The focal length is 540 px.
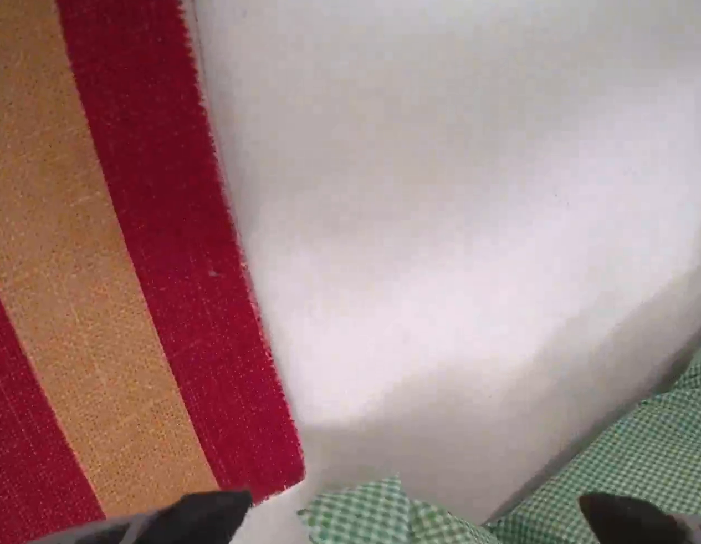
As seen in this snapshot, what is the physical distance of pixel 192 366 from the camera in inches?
9.41

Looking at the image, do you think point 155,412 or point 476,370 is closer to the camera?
point 155,412

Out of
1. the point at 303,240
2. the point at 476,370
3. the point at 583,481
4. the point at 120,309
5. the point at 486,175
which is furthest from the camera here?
the point at 583,481

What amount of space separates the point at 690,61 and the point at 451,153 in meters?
0.323

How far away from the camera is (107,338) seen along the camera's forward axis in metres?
0.219

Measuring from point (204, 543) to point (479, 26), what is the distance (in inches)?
12.40

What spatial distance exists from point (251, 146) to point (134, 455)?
0.476 feet

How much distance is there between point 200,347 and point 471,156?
0.647 ft

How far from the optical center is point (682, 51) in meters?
0.462

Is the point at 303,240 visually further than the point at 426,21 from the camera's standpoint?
No

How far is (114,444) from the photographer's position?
0.223m

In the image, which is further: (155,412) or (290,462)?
(290,462)

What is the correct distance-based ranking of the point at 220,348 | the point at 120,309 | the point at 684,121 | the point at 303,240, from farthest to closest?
1. the point at 684,121
2. the point at 303,240
3. the point at 220,348
4. the point at 120,309

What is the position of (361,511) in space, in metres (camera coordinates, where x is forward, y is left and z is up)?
(0.249, -0.004, -0.115)

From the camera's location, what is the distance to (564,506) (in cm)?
38.0

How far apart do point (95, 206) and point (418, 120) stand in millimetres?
174

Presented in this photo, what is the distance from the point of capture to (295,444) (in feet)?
0.872

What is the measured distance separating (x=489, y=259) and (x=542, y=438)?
0.602 ft

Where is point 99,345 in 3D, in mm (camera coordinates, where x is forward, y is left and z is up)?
(217, 101, -28)

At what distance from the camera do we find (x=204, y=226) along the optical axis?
23.2cm

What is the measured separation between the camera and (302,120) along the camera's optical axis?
0.265m

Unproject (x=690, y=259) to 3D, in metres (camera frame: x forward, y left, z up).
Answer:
(0.543, -0.367, 0.022)

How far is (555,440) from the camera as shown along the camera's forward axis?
446 mm
